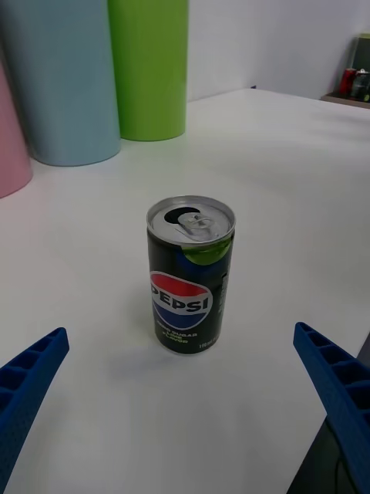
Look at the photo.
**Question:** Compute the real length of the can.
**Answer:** 11.2 centimetres

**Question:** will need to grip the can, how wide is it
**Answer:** 4.9 centimetres

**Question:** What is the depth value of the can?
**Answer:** 17.2 centimetres

